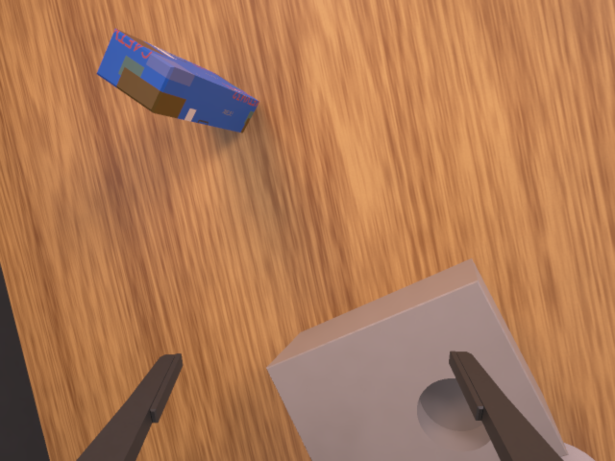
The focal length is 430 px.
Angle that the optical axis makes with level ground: 71 deg
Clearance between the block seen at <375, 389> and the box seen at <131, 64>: 10.3 centimeters
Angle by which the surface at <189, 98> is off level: 90 deg
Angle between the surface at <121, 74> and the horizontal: 0 deg
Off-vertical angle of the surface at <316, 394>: 90 deg
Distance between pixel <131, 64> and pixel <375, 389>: 14.8 centimeters
